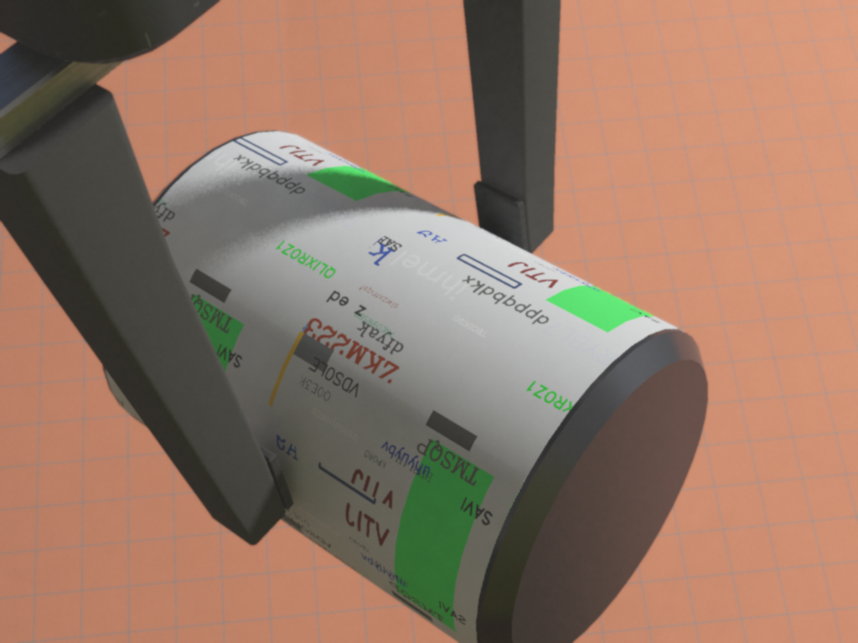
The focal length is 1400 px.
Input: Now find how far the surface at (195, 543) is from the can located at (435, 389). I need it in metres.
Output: 0.352 m.
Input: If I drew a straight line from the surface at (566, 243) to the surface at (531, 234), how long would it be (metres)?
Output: 0.349 m.
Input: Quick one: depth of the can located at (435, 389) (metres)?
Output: 0.250 m.
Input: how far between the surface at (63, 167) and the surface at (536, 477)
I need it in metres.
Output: 0.099 m.
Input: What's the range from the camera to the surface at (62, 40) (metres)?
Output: 0.170 m.
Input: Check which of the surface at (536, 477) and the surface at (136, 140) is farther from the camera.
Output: The surface at (136, 140).
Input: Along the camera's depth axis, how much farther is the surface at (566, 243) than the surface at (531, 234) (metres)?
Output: 0.346 m.
